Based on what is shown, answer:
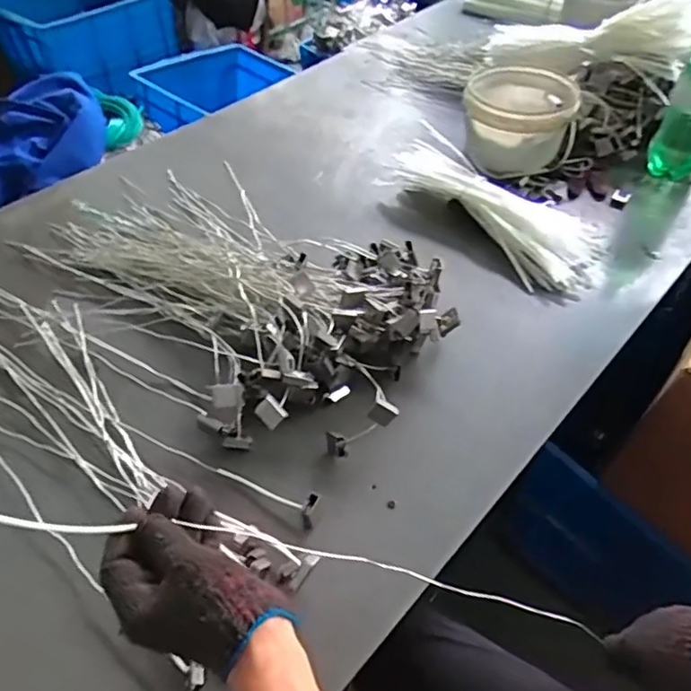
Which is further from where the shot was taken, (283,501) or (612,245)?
(612,245)

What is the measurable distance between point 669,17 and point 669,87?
16.6 cm

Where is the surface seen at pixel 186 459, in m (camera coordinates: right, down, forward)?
(-0.193, 0.138, 0.721)

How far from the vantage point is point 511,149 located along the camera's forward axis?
115.7cm

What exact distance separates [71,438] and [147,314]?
224mm

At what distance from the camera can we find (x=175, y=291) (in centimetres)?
92.8

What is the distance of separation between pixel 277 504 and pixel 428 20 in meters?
2.02

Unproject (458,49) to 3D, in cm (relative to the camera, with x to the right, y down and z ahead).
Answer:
(30.8, -81.0, 162.9)

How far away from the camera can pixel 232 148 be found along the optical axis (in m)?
1.36

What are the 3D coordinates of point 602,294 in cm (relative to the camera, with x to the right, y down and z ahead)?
(41.5, -8.2, 96.1)

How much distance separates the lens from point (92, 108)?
1.52 metres

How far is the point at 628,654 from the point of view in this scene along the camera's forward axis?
0.62 m

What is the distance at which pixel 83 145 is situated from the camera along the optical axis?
1467 millimetres

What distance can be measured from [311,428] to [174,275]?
36.8 cm

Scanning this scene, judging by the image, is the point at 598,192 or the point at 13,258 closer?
the point at 13,258

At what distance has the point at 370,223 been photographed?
117.9 centimetres

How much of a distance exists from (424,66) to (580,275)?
0.92 meters

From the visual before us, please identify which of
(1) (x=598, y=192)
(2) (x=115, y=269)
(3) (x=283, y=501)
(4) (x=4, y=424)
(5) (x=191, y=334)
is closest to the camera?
(3) (x=283, y=501)

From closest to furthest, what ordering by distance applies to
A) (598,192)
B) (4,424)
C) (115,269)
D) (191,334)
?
(4,424) → (191,334) → (115,269) → (598,192)

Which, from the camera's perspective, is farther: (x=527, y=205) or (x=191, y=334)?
(x=527, y=205)

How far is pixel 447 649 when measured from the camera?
2.009 ft

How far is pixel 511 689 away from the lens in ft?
1.86

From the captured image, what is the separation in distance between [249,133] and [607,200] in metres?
0.79
